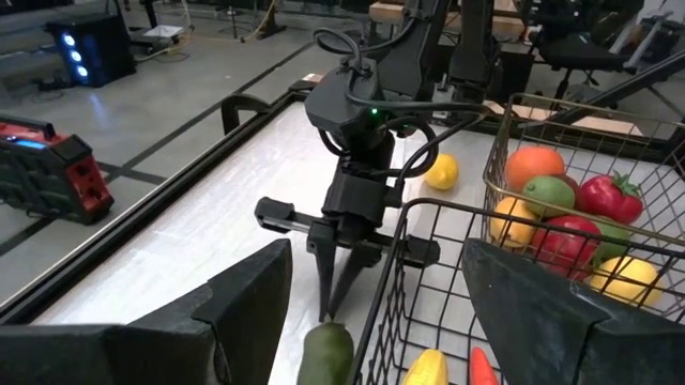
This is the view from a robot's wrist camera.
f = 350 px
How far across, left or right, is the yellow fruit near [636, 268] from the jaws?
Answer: 259 mm to the right
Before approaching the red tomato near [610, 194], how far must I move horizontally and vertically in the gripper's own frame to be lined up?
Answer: 315 mm to the right, then 87 mm down
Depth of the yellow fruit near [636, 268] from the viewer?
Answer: ~318 mm
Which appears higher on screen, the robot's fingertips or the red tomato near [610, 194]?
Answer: the red tomato near [610, 194]
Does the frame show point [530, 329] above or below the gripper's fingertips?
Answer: below
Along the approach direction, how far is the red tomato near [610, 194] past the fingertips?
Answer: ~302 mm
